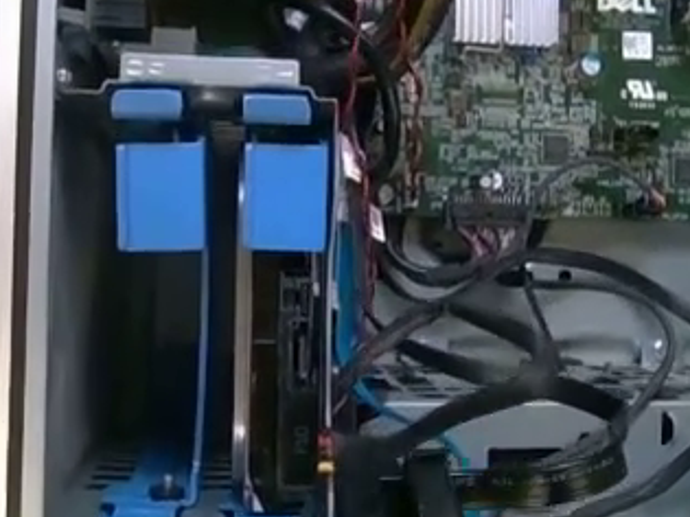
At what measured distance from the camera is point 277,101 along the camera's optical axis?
20.9 cm

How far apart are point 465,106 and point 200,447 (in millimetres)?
183

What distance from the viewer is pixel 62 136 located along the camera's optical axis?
0.208m

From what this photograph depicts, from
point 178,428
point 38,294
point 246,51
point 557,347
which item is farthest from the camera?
point 557,347

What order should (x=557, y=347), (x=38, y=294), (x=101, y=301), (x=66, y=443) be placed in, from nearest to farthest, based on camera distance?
(x=38, y=294) < (x=66, y=443) < (x=101, y=301) < (x=557, y=347)

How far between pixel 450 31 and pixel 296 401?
19.7 cm

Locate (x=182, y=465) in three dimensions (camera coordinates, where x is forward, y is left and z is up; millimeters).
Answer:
(267, 50, -63)

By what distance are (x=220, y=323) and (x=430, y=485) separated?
112mm

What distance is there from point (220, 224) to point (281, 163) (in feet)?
0.089

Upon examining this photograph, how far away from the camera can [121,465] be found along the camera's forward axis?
27.1 centimetres

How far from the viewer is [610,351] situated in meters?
0.383

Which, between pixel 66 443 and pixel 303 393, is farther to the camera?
pixel 66 443

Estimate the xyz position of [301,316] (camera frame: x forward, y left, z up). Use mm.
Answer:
(220, 11, -15)

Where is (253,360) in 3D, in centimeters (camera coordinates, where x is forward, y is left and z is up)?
(21.9, 2.3, -2.5)

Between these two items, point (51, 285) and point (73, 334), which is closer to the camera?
point (51, 285)

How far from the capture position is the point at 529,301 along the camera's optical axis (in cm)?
35.8

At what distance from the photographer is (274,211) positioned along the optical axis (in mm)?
213

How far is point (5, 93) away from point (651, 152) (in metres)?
0.274

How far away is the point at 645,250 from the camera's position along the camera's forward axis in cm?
38.6

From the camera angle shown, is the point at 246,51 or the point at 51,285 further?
the point at 246,51

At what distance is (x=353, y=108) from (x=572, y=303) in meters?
0.141

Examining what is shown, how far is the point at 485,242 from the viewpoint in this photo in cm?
35.8

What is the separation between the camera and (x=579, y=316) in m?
0.382
